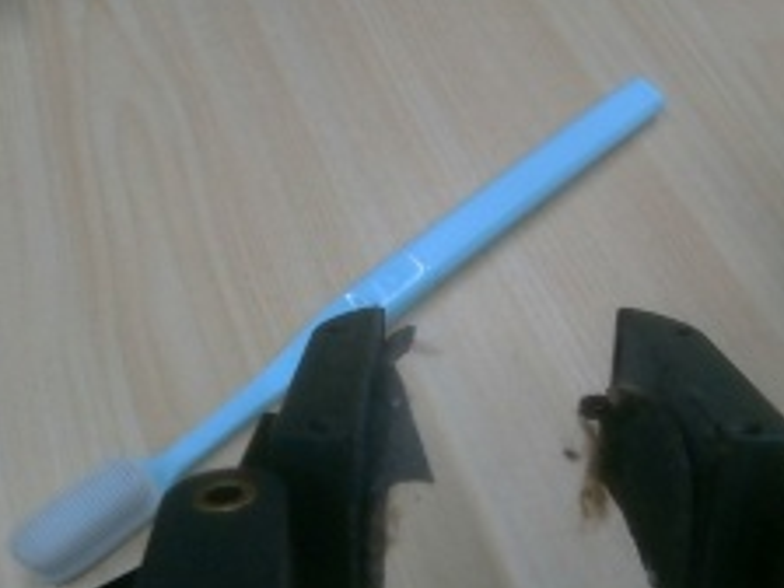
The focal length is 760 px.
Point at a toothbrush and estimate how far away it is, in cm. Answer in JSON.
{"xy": [89, 519], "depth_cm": 14.7}
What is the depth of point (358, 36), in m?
0.218
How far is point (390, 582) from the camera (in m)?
0.150
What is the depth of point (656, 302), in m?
0.179
